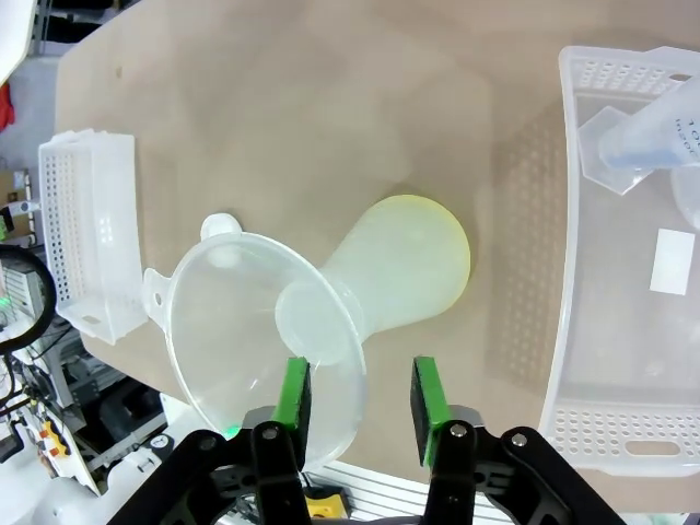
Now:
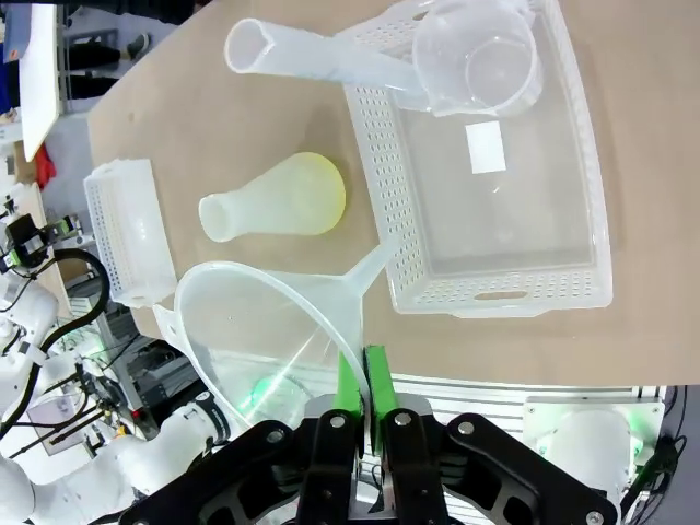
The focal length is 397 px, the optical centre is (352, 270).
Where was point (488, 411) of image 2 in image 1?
hidden
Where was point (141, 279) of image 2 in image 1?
[97, 291]
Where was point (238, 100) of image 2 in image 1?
[307, 83]
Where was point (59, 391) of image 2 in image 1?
out of view
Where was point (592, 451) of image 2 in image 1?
out of view
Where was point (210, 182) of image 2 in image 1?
[228, 193]
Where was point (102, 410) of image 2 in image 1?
[28, 397]
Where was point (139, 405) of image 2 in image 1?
[69, 401]
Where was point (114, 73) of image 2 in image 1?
[98, 19]
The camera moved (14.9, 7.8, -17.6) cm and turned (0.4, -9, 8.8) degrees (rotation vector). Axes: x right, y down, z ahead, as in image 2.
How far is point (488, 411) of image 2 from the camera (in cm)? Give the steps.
Same point in image 1: hidden, so can't triangulate
Depth by eye ≈ 62.2 cm
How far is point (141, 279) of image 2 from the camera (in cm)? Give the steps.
Same point in image 1: (97, 291)
Lens distortion: too large to triangulate
Depth by eye ≈ 81.8 cm
